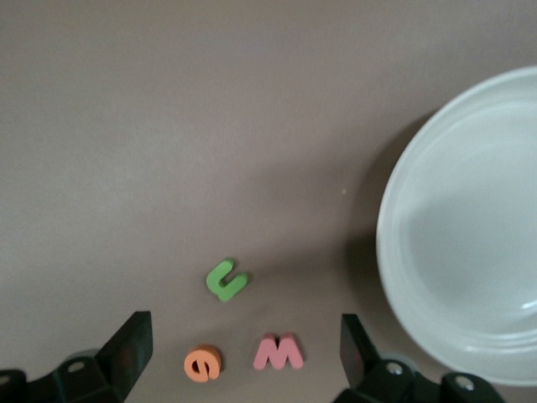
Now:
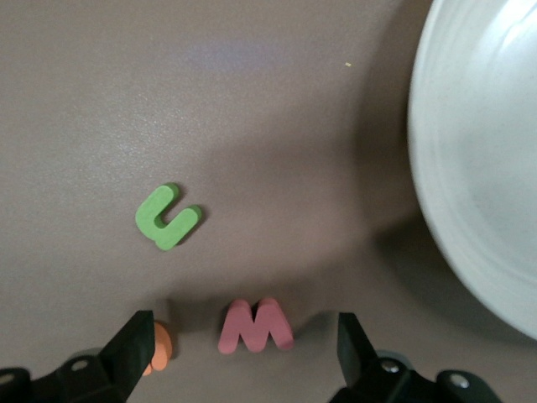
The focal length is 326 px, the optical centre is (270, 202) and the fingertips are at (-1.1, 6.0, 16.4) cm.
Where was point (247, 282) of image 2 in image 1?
[274, 323]
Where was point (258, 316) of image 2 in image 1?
[280, 345]
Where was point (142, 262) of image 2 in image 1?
[208, 309]
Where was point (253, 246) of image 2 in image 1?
[280, 300]
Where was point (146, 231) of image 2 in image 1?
[212, 289]
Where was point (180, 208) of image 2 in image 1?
[235, 274]
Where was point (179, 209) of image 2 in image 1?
[234, 275]
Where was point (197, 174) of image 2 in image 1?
[247, 253]
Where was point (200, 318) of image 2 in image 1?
[242, 345]
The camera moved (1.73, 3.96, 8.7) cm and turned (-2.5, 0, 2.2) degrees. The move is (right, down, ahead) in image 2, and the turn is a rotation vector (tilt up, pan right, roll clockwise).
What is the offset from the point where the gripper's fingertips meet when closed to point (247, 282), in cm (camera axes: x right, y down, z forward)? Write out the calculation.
In image 1: (274, 323)
Lens distortion: small
Without the rotation = (274, 323) rotated by (2.5, 0, -2.2) degrees = (278, 307)
Shift in x = 278 - 247 = 31 px
Pixels from centre = 278 - 270 = 8 px
Depth = (focal length × move right - pixels from centre × move ahead) / shift = (326 × 1.73 - 8 × 8.7) / 31 = (563.98 - 69.6) / 31 = 494.38 / 31 = 15.9 cm
Right of the camera = (x - centre x) × depth / focal length = (247 - 270) × 15.9 / 326 = -1.1 cm
Down from the camera = (y - centre y) × depth / focal length = (282 - 202) × 15.9 / 326 = 3.9 cm
From the fingertips = (right, down, depth) - fingertips = (-1.1, 3.9, 15.9) - (-1.1, 6.0, 16.4) = (0.0, -2.1, -0.5) cm
Would closing now pinch that exact spot? no
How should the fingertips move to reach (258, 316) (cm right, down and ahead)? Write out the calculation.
In image 1: (280, 345)
Lens distortion: small
Without the rotation = (280, 345) rotated by (2.5, 0, -2.2) degrees = (285, 328)
Shift in x = 285 - 258 = 27 px
Pixels from centre = 285 - 270 = 15 px
Depth = (focal length × move right - pixels from centre × move ahead) / shift = (326 × 1.73 - 15 × 8.7) / 27 = (563.98 - 130.5) / 27 = 433.48 / 27 = 16.1 cm
Right of the camera = (x - centre x) × depth / focal length = (258 - 270) × 16.1 / 326 = -0.6 cm
Down from the camera = (y - centre y) × depth / focal length = (316 - 202) × 16.1 / 326 = 5.6 cm
From the fingertips = (right, down, depth) - fingertips = (-0.6, 5.6, 16.1) - (-1.1, 6.0, 16.4) = (0.5, -0.4, -0.3) cm
Would closing now pinch that exact spot? yes
